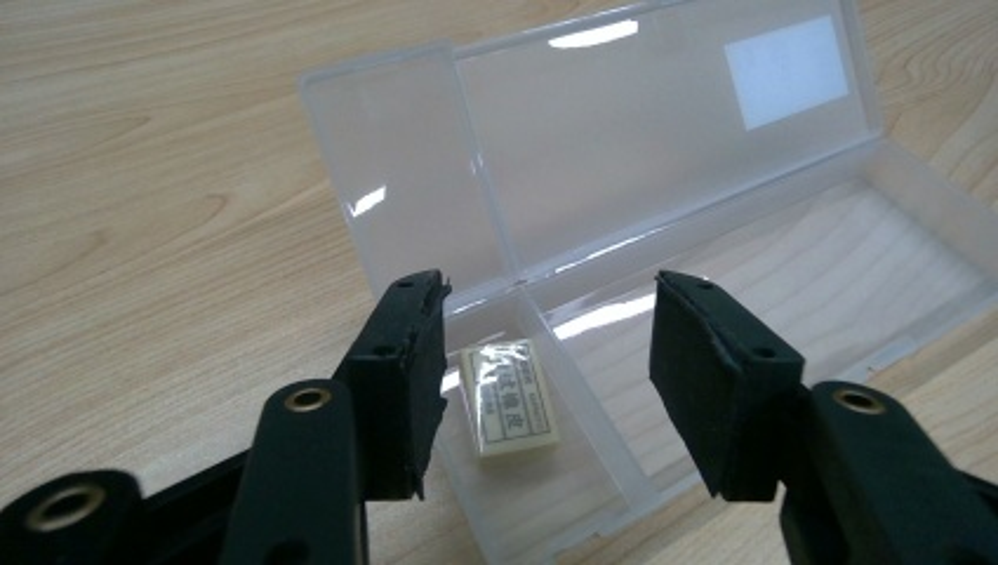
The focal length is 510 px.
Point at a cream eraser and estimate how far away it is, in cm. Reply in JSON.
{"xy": [507, 399], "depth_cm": 15.6}
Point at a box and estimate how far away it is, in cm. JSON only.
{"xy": [646, 137], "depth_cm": 17.2}
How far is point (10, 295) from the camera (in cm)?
17.0
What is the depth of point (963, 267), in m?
0.194
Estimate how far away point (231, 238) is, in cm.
18.7
